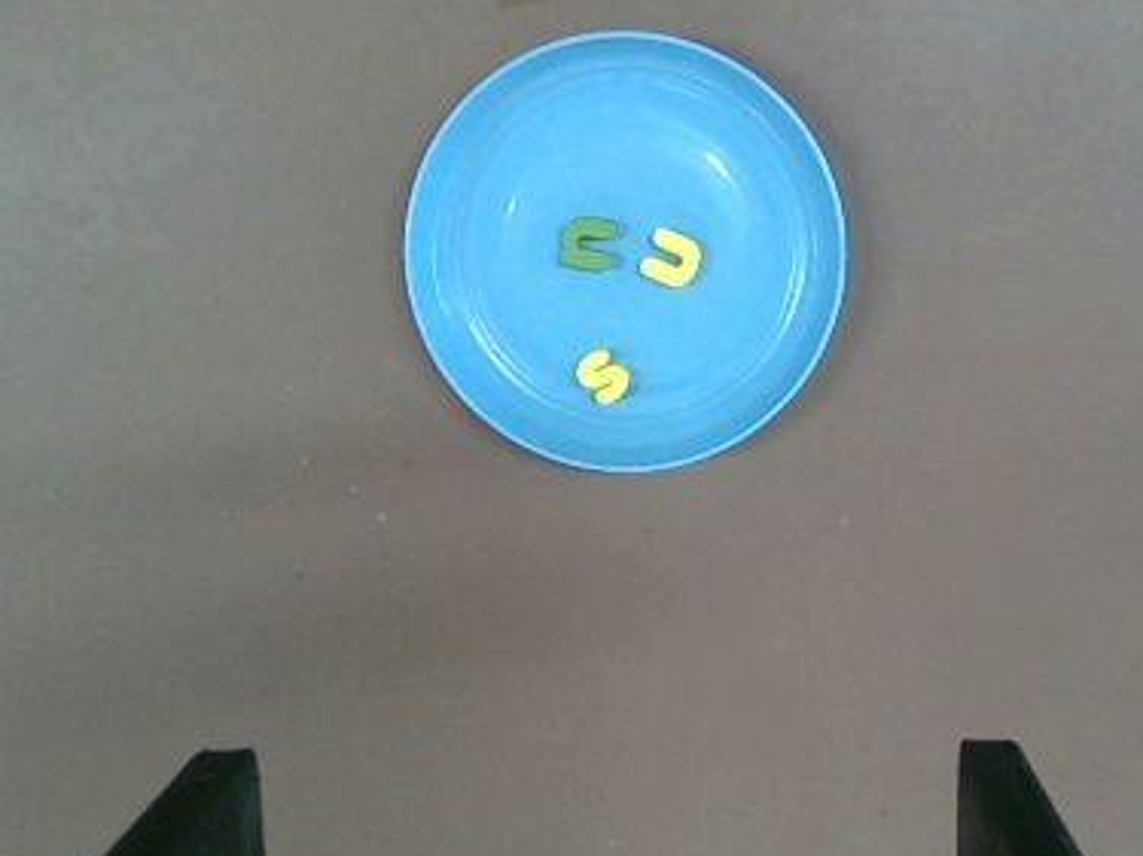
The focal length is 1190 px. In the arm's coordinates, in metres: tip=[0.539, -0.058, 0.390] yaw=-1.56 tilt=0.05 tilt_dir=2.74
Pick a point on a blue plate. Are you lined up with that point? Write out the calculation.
Blue plate: pixel (501, 300)
Going straight down, the gripper lands at: (689, 344)
Gap right in the picture ≈ -0.087 m
Gap up in the picture ≈ 0.022 m
Picture right, in the arm's axes = (cos(yaw), sin(yaw)) = (cos(-1.56), sin(-1.56)) = (0.011, -1.000)
Picture up, in the arm's axes = (-sin(yaw), cos(yaw)) = (1.000, 0.011)
Move = gap right × picture right + gap up × picture up = -0.087 × (0.011, -1.000) + 0.022 × (1.000, 0.011) = (0.021, 0.087) m
New position = tip + move = (0.539, -0.058) + (0.021, 0.087) = (0.560, 0.029) m
Distance to move = √(0.021² + 0.087²) = 0.089 m
Lined up (within 0.02 m)? 0.089 ≥ 0.02, so no
